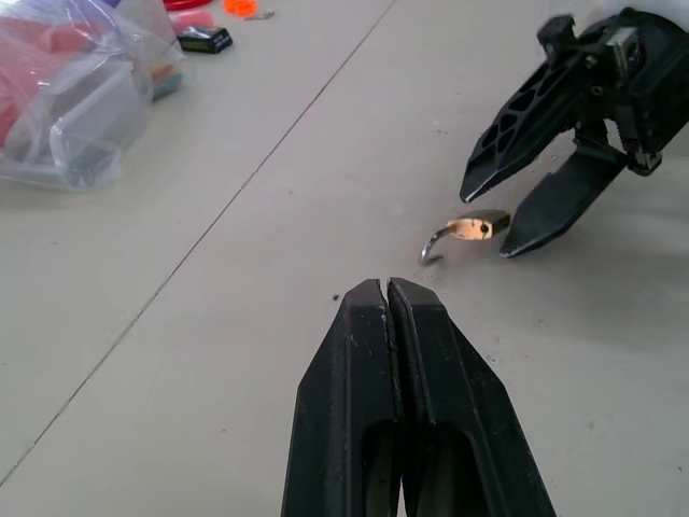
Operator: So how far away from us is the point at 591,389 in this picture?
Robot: approx. 157 millimeters
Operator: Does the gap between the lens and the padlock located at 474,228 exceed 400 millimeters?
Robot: no
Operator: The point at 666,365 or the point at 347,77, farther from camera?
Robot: the point at 347,77
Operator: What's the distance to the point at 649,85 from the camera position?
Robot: approx. 154 millimeters
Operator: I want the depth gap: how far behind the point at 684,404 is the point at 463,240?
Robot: approx. 63 millimeters
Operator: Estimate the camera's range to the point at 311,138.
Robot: approx. 292 millimeters
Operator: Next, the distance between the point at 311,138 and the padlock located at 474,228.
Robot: approx. 140 millimeters
